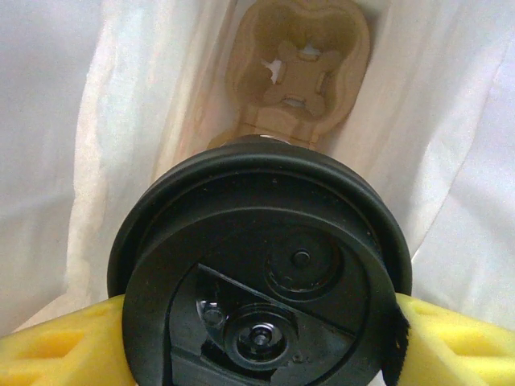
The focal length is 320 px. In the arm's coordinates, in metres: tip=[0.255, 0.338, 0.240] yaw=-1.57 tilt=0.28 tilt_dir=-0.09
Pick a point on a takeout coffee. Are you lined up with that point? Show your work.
Takeout coffee: at (261, 274)
Spot straight below the gripper: (258, 313)
Error right in the image ≈ 0.001 m
Error up in the image ≈ 0.017 m
Image right, in the arm's axes = (cos(yaw), sin(yaw)) = (cos(-1.57), sin(-1.57)) = (0.001, -1.000)
Image up, in the arm's axes = (-sin(yaw), cos(yaw)) = (1.000, 0.001)
Move = error right × image right + error up × image up = 0.001 × (0.001, -1.000) + 0.017 × (1.000, 0.001) = (0.017, -0.001) m
New position = tip + move = (0.255, 0.338) + (0.017, -0.001) = (0.272, 0.337) m
Length of the move = √(0.017² + (-0.001)²) = 0.017 m
Lined up (within 0.02 m)? 0.017 < 0.02, so yes
